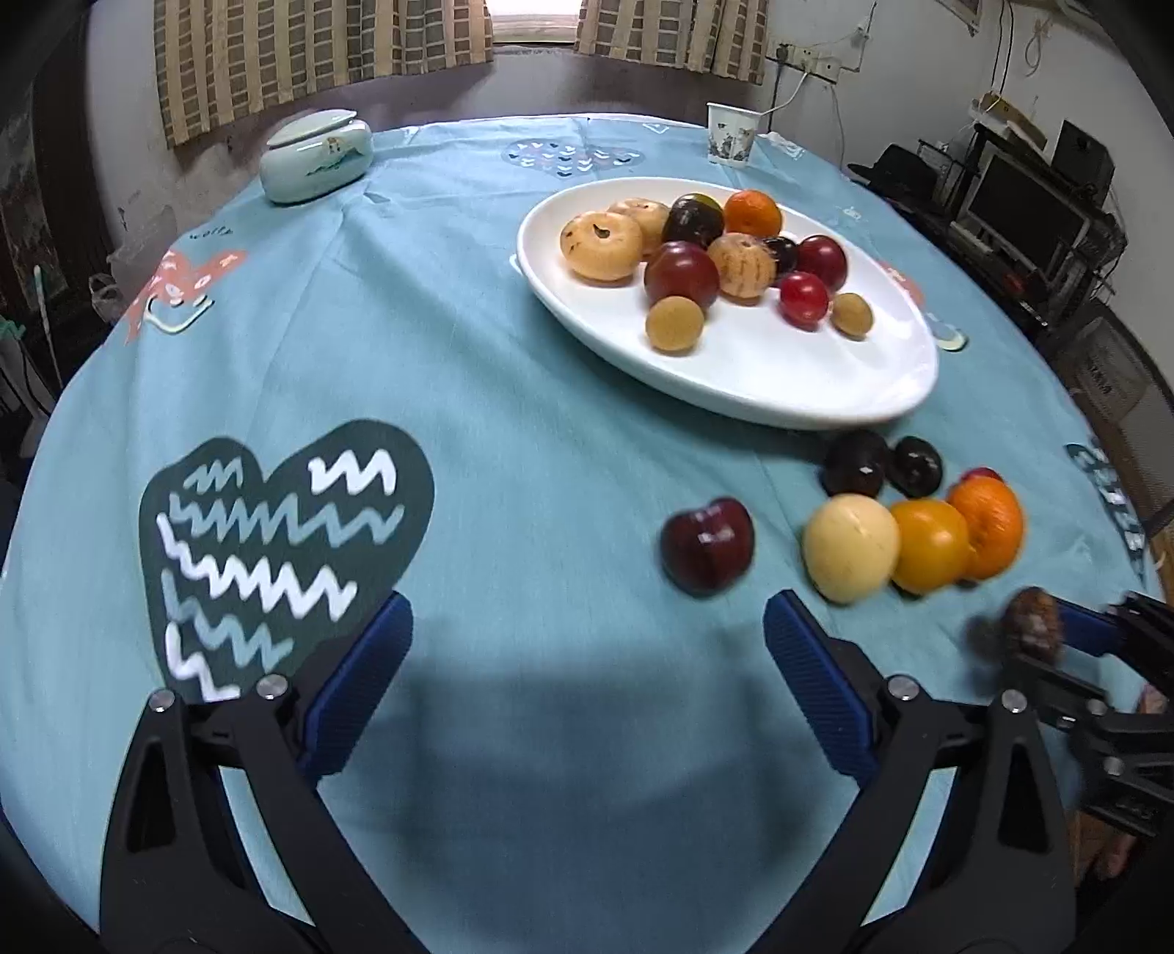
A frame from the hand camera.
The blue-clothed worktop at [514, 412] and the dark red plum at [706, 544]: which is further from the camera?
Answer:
the blue-clothed worktop
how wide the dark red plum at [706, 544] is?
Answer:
32 mm
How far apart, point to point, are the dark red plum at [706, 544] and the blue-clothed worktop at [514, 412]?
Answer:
97 mm
